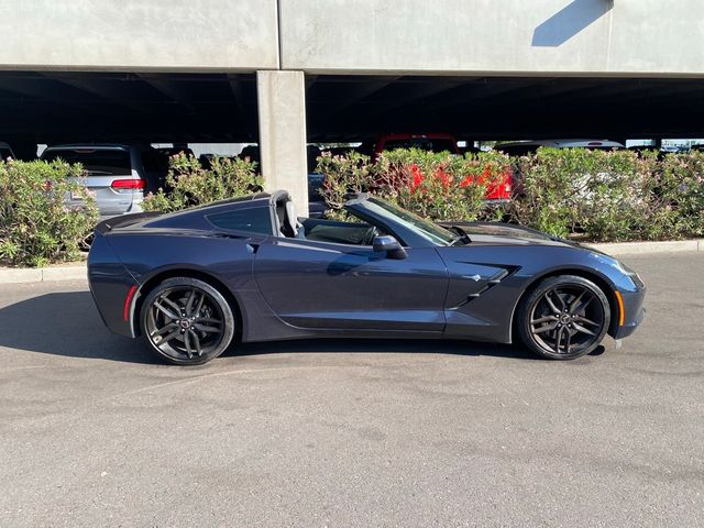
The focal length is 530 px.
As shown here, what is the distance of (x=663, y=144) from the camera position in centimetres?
4791

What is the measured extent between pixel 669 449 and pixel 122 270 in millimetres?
3833

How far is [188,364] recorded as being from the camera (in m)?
4.16

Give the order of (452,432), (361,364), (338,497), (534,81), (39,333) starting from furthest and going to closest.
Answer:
(534,81) > (39,333) > (361,364) > (452,432) > (338,497)

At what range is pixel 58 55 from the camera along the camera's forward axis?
25.5 feet

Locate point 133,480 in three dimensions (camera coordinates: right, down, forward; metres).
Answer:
(-1.13, 1.12, 2.72)

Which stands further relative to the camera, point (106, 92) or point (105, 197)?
point (106, 92)

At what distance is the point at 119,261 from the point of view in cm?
407

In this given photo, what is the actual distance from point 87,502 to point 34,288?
496 centimetres

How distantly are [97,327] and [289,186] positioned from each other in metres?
4.26

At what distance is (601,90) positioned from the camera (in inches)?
598

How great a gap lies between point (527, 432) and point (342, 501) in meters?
1.24

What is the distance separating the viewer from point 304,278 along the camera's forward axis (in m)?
4.07

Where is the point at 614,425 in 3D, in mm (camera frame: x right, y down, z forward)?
(1594, 979, 3207)

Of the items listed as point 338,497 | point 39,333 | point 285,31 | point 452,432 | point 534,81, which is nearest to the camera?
point 338,497

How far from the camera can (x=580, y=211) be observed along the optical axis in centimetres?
862

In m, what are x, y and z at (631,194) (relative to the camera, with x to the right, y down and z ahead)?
(4.54, -1.13, 8.55)

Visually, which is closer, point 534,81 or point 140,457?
point 140,457

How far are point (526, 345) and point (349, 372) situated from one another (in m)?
1.43

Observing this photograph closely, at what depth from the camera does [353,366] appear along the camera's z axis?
4094 millimetres

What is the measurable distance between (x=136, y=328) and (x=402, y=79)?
8.84 meters

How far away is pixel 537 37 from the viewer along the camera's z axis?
8.77 metres

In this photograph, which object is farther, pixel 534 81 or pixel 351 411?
pixel 534 81
